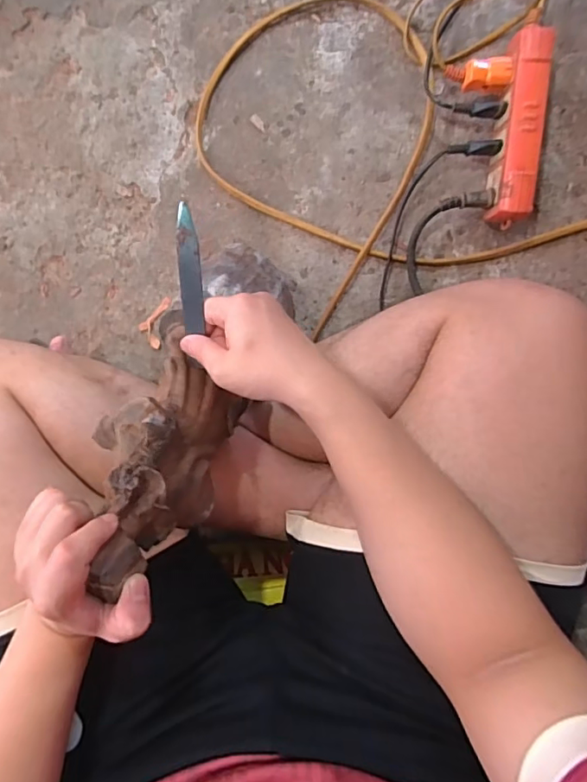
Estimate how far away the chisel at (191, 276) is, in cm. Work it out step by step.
Edges: (184, 201), (195, 334)
True span ≈ 10.5 cm
Span in the image = sqrt((195 - 184)^2 + (334 - 201)^2) = 133 px
Focal length ≈ 510 px
Distance = focal length * true span / span in the image = 510 * 10.5 / 133 = 40.3 cm
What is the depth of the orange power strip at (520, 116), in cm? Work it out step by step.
Edges: (535, 23), (506, 229)
True span ≈ 22.3 cm
Span in the image = sqrt((535 - 506)^2 + (229 - 23)^2) = 208 px
Distance = focal length * true span / span in the image = 510 * 22.3 / 208 = 54.7 cm
